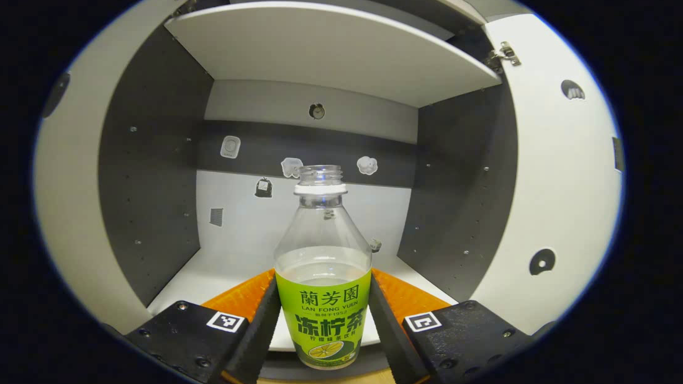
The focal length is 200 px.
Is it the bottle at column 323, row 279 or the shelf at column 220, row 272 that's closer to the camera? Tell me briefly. Should be the bottle.
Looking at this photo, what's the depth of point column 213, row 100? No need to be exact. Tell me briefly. 12 inches, roughly.
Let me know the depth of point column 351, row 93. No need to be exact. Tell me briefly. Estimated at 15 inches.
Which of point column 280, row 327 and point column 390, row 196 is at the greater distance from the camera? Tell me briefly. Point column 390, row 196 is further away.
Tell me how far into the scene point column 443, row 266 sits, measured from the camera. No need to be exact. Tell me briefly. The depth is 13 inches.
